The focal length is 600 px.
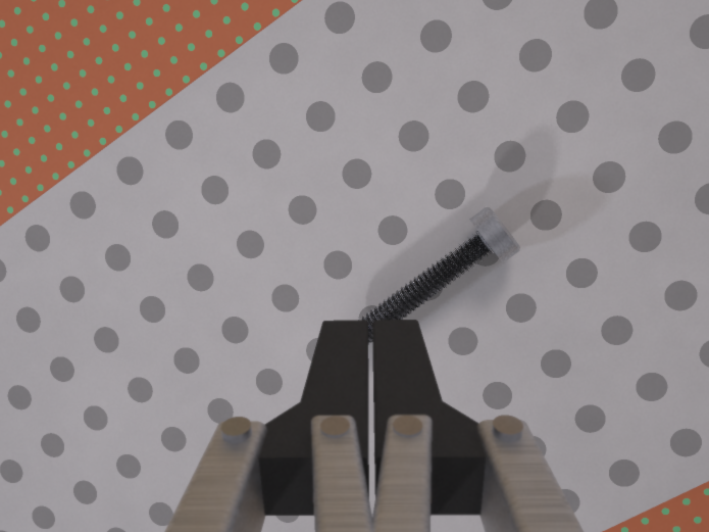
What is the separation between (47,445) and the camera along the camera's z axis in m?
0.253

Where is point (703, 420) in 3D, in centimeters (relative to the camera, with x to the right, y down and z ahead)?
(12.5, 5.5, 21.4)

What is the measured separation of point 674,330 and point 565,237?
50 millimetres

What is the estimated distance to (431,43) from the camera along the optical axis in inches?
8.16

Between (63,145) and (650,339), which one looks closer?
(650,339)

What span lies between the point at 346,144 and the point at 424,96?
0.032 meters

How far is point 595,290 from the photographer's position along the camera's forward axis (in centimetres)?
21.2

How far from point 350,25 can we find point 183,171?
3.21 inches

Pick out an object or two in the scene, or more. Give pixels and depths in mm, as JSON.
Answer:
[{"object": "bolt", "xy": [448, 269], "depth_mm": 205}]

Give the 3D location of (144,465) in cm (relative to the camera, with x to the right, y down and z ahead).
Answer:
(-8.7, 8.2, 24.8)

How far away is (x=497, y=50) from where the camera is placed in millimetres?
205

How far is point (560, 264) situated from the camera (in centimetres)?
21.2

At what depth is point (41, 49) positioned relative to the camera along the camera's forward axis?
0.228 meters

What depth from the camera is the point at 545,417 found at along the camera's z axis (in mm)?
221

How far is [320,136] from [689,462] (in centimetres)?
17.8

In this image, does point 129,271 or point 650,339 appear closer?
point 650,339

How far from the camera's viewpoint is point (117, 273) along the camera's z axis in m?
0.237
